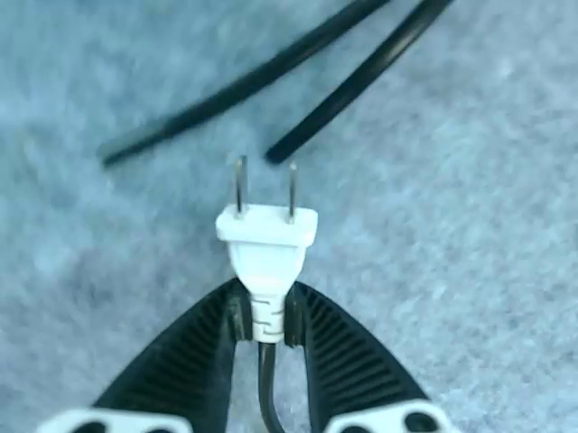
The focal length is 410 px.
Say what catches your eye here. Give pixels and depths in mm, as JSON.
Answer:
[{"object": "white two-prong plug", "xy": [266, 236], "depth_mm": 108}]

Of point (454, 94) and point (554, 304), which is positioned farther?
point (554, 304)

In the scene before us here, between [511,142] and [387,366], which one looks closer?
[387,366]

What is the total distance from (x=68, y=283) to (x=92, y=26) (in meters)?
0.105

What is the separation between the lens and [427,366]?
0.203m

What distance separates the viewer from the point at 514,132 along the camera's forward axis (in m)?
0.184

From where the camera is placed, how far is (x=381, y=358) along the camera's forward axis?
0.094 metres

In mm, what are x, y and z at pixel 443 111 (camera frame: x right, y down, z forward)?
(63, -46, 178)

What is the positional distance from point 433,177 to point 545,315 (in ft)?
0.309

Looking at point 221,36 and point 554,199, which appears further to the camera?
point 554,199

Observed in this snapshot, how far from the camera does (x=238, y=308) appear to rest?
0.116m

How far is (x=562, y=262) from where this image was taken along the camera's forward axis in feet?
0.659

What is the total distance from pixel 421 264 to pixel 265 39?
0.121m

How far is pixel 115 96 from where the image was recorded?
16.2 centimetres

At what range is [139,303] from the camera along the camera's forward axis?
0.180 m

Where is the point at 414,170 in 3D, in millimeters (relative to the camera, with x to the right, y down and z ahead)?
(51, -21, 183)

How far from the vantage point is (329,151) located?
176 millimetres

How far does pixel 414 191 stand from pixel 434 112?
0.117 feet
